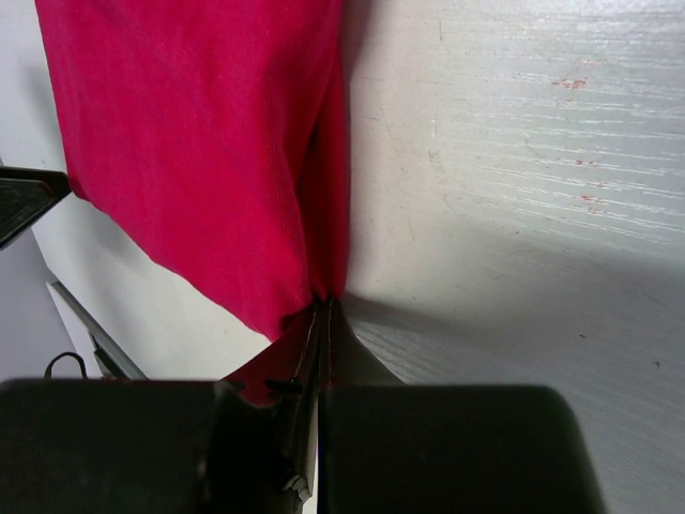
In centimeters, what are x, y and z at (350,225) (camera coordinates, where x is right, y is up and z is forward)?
(0.2, 1.2, 12.9)

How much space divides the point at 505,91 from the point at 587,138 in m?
0.018

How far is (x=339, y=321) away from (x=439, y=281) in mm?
30

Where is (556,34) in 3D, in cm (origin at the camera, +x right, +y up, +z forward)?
(3.8, 4.0, 7.3)

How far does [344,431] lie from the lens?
31mm

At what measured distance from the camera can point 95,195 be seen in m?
0.229

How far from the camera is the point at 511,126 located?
0.278 ft

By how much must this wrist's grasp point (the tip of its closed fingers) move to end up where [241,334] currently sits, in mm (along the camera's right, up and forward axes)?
(-47, -21, 69)

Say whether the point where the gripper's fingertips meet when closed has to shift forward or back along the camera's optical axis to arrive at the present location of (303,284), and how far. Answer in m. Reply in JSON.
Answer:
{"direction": "back", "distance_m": 0.021}

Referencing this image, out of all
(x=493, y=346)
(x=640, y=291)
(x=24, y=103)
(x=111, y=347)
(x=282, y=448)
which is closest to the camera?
(x=282, y=448)

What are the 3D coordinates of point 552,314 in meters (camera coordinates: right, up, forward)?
(0.047, -0.011, 0.094)

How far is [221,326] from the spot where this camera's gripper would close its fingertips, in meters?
0.106

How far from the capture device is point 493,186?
9.2 centimetres

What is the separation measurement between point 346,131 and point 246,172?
0.098ft

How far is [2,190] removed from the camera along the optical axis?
230mm

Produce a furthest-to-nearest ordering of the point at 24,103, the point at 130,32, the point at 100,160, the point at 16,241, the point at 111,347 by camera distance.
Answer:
the point at 16,241 → the point at 111,347 → the point at 24,103 → the point at 100,160 → the point at 130,32

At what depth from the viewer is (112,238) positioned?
0.323m

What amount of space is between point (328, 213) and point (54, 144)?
329 millimetres

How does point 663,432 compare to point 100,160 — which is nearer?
point 663,432

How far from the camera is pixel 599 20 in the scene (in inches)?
2.69

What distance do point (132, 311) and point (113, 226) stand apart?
0.092 m

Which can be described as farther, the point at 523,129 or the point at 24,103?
the point at 24,103

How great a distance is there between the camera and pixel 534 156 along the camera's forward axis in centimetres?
8.4

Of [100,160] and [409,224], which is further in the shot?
[100,160]

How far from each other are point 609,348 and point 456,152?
0.053 metres

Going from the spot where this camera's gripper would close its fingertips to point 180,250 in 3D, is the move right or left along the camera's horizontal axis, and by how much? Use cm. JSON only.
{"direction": "left", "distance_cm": 6.5}

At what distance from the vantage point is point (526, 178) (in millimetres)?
86
